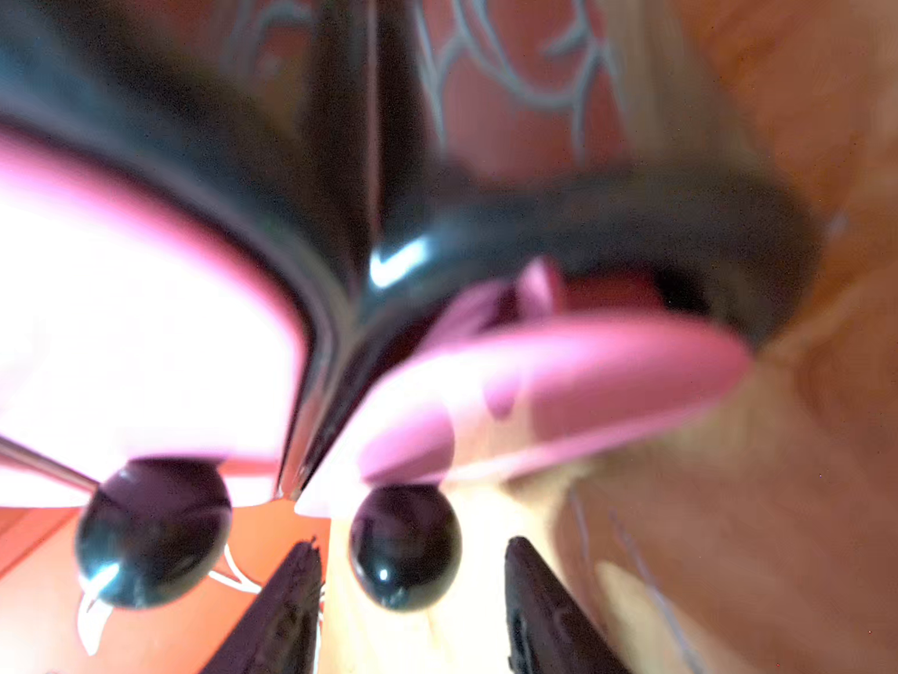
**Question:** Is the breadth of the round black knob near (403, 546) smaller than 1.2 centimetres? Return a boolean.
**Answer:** False

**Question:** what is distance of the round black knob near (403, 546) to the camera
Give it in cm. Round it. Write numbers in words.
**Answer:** Eight centimetres.

